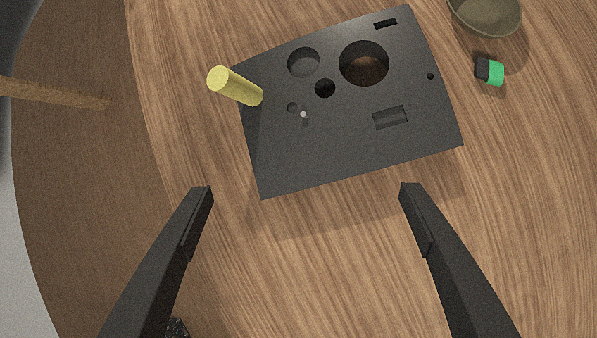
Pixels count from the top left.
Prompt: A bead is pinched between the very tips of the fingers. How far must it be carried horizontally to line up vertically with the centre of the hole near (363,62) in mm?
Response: about 111 millimetres

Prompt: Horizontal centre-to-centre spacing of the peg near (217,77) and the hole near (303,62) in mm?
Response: about 64 millimetres

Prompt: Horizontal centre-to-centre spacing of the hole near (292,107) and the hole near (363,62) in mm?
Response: about 85 millimetres

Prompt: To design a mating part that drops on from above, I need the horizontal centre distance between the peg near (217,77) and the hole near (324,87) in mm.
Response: about 77 millimetres

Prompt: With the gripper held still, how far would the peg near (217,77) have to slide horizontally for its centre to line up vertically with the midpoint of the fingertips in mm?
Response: about 133 millimetres

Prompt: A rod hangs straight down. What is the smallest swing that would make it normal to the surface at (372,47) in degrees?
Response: about 90 deg

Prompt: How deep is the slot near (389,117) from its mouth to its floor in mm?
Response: about 6 millimetres

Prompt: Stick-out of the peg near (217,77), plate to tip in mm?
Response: about 70 millimetres

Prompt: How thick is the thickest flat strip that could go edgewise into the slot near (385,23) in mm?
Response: about 8 millimetres

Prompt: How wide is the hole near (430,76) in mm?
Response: about 7 millimetres

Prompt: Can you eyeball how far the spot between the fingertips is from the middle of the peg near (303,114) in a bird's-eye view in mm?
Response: about 75 millimetres

